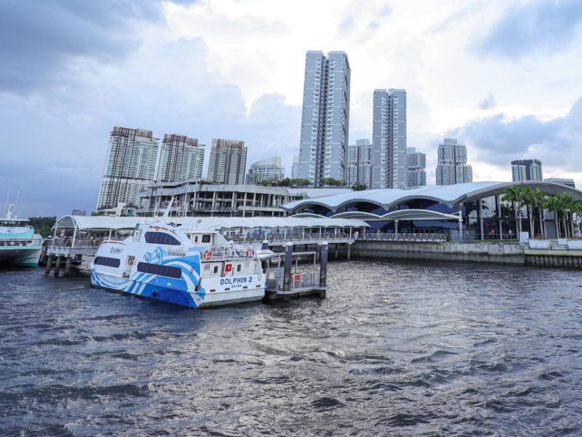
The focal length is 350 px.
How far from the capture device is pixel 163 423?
28.4 feet

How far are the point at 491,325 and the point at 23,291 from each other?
30.6 meters

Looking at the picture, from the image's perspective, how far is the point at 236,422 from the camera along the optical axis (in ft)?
28.3

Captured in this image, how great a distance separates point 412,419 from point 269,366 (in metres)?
5.19

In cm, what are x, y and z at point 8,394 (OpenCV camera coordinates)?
(-788, 493, 1027)

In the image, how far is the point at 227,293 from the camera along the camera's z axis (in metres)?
21.2

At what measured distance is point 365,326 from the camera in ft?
55.7

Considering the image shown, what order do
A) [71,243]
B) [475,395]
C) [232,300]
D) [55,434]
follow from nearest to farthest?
[55,434] → [475,395] → [232,300] → [71,243]

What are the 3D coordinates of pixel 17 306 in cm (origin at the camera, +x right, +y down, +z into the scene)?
(-1577, 510, 2120)

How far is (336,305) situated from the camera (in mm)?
21842

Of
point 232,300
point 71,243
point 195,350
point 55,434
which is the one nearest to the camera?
point 55,434

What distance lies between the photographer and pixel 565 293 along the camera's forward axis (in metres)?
25.0

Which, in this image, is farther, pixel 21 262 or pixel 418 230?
pixel 418 230

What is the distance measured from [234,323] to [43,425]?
948 cm

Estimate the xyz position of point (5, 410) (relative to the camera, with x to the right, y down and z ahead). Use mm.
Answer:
(-7235, 4904, 9319)

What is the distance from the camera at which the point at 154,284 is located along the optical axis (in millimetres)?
22188

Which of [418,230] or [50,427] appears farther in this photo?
[418,230]

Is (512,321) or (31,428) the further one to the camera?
(512,321)

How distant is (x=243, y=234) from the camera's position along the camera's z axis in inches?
1853

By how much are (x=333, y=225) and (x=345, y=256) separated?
20.7 feet

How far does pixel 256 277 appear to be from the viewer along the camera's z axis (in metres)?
22.4

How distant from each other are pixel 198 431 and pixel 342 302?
51.3 feet

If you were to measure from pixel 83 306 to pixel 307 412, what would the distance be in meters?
17.8
